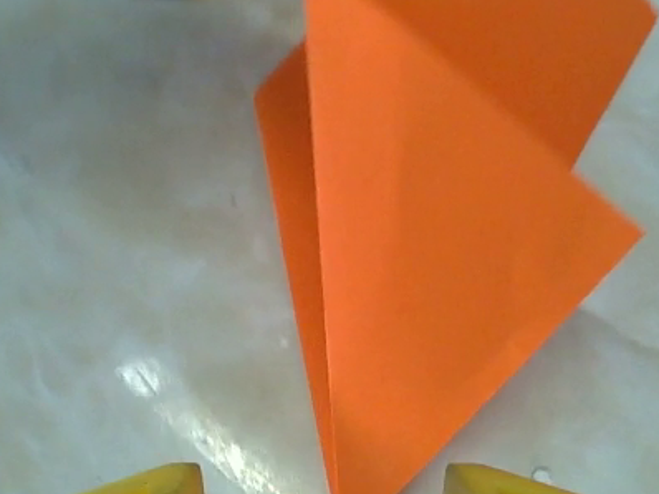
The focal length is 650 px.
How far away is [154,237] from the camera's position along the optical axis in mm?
190

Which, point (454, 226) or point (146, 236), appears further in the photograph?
point (146, 236)

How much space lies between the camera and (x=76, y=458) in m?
0.162

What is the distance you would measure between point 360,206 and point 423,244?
1.6 centimetres

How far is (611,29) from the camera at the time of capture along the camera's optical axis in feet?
0.653

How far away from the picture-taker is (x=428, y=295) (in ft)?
0.456

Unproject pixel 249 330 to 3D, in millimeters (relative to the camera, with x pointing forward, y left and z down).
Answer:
(176, 22, 23)

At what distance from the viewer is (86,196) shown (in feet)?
0.650

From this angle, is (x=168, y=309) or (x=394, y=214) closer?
(x=394, y=214)

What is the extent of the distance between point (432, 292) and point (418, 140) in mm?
33

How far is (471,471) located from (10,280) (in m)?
0.151

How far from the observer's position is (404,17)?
0.154 metres

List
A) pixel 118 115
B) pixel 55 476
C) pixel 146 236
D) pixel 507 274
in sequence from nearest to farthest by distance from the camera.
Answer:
1. pixel 507 274
2. pixel 55 476
3. pixel 146 236
4. pixel 118 115

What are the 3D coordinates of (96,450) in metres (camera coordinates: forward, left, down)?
(0.163, 0.059, 0.051)

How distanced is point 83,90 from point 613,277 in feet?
0.578

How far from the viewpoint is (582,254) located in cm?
13.8

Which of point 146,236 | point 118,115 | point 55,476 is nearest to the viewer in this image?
point 55,476

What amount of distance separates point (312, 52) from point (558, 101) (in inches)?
3.05

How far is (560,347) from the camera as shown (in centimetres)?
17.0

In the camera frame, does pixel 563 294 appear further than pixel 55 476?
No

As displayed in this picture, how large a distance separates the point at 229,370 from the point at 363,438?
46 millimetres

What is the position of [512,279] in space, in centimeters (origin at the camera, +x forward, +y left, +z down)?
(13.9, -3.9, 0.7)

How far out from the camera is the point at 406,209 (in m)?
0.139
